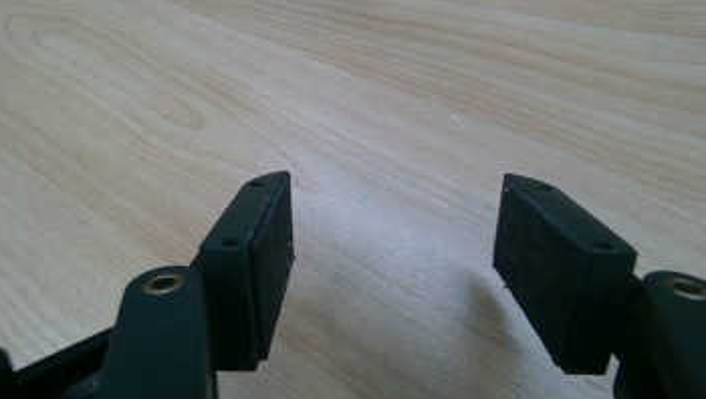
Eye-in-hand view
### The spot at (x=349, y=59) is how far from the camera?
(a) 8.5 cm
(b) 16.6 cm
(b) 16.6 cm

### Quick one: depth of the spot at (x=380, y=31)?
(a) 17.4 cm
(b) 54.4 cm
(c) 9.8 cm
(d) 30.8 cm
(a) 17.4 cm

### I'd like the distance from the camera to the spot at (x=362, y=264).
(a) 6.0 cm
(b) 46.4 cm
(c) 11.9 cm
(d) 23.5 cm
(c) 11.9 cm

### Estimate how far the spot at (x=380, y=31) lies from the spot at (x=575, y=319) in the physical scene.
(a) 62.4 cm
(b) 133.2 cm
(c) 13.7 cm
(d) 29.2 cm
(c) 13.7 cm

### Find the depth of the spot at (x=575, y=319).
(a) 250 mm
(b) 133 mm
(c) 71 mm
(c) 71 mm

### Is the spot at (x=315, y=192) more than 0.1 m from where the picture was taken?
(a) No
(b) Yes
(b) Yes

